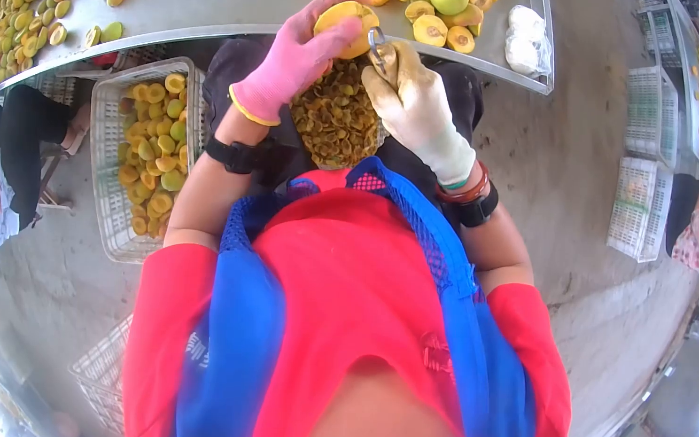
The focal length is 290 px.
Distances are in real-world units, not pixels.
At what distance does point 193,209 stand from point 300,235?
139 millimetres

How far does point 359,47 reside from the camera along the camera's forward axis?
0.261 m

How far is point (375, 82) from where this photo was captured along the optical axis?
0.254 meters

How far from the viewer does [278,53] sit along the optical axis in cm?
24.0

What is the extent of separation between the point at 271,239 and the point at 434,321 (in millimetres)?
164

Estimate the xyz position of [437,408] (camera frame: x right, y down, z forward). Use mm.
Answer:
(58, 126, 154)

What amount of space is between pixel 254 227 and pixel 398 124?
0.194m

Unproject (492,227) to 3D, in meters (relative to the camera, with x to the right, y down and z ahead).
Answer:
(0.172, 0.011, 0.317)

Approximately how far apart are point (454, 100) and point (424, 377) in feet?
1.417

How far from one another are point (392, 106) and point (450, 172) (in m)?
0.091

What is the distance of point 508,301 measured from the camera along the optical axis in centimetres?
25.9

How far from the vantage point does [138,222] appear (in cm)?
72.2

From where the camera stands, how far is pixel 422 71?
235 mm

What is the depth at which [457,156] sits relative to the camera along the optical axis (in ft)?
0.911

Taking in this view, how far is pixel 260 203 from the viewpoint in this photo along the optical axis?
331 mm

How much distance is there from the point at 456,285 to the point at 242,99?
0.259m

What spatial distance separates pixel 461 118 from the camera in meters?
0.448

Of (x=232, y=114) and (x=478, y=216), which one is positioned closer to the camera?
(x=232, y=114)

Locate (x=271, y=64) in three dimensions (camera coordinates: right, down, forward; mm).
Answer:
(-76, -151, 246)
